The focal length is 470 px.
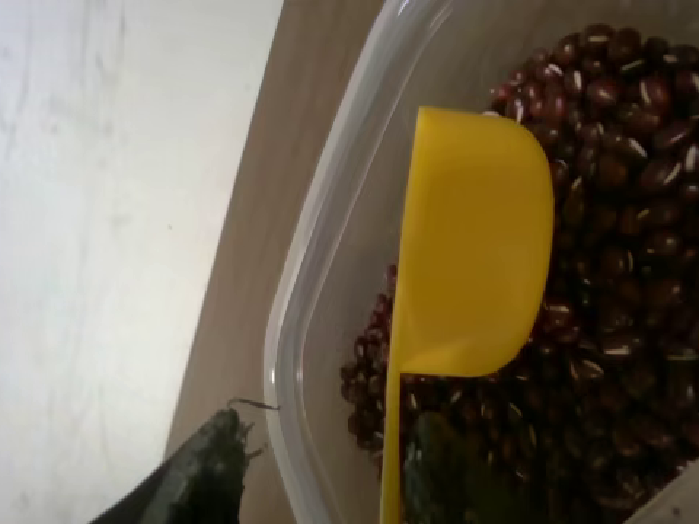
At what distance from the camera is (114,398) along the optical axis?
56.0cm

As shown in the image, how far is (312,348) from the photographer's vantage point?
0.17m

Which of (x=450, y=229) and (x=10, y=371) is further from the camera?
(x=10, y=371)

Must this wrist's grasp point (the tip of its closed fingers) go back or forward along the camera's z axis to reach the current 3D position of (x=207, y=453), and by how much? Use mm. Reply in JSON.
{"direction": "back", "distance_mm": 24}

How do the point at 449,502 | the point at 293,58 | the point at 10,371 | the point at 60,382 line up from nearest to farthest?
the point at 449,502
the point at 293,58
the point at 10,371
the point at 60,382

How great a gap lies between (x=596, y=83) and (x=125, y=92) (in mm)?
361

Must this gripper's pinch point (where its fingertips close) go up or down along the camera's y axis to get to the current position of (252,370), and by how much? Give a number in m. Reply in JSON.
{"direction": "down", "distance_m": 0.054}

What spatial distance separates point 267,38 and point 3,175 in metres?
0.24

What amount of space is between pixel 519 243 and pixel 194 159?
14.85 inches

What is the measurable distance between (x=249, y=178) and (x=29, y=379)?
336 mm

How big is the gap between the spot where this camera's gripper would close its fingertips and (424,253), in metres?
0.04

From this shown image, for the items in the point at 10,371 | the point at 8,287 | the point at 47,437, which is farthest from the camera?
the point at 47,437

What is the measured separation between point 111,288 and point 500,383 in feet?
1.46

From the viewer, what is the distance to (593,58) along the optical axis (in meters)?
0.11

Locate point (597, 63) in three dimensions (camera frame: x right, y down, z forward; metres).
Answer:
(0.057, -0.046, 0.111)

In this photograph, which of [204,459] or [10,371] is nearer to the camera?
[204,459]

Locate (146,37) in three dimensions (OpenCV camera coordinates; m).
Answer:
(-0.154, -0.171, 0.350)

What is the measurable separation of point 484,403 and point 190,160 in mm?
370

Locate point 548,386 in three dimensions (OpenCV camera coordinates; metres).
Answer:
(0.048, 0.030, 0.115)

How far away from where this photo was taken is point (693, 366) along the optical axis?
8.9cm

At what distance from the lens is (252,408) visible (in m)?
0.38

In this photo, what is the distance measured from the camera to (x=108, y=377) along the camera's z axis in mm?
537

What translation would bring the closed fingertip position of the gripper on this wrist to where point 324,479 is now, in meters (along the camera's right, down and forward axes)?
(-0.004, 0.033, 0.052)

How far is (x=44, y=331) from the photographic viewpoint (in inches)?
18.35

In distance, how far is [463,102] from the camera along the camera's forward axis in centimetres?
13.3

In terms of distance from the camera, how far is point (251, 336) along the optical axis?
1.279 ft

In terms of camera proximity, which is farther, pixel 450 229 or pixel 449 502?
pixel 450 229
